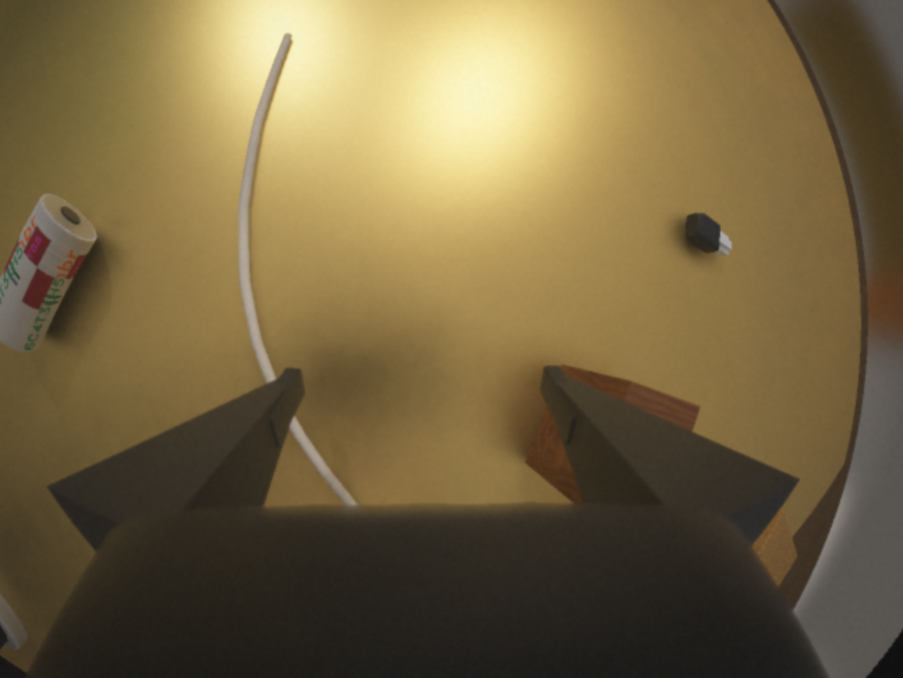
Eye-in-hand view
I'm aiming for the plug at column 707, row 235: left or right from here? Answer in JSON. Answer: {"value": "right"}
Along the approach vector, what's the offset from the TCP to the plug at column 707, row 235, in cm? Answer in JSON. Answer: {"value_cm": 7.0}
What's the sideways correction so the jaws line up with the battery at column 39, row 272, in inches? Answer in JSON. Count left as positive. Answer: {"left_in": 5.8}
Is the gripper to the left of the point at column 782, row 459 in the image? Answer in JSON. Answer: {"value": true}
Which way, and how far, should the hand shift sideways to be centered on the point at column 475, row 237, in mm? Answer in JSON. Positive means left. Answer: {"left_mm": -22}
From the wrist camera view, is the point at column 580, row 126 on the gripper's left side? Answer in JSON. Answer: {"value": false}
